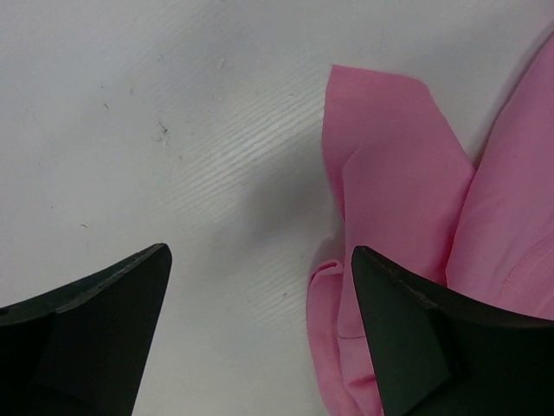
Work out how far the spot at pixel 384,282 is from the camera's viewpoint. [metres] Number only. Answer: 0.110
How far is the pink cloth located at 398,191 away from the spot at pixel 202,377 (metres)? Number only. Answer: 0.204
Say the depth of the pink cloth located at 398,191. [metres] Number only. Answer: 0.223
Which is at less depth: the spot at pixel 202,377 or the spot at pixel 187,117? Answer: spot at pixel 187,117
Guess how far the spot at pixel 260,310 is from the lens. [metres] Number only. Answer: 0.251
need distance the spot at pixel 187,117 to the spot at pixel 260,310
[metres] Number only. Answer: 0.147
Find the depth of the spot at pixel 238,337. [metres] Number only. Answer: 0.257
